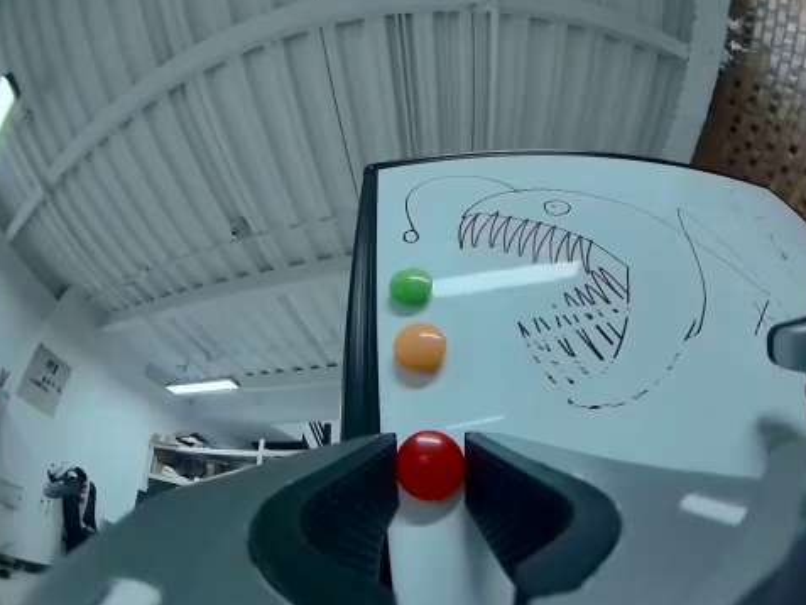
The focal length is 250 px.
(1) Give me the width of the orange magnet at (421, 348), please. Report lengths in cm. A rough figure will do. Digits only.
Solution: 3
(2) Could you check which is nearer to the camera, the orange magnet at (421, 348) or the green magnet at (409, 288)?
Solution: orange magnet
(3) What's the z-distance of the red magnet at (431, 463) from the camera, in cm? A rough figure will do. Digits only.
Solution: 10
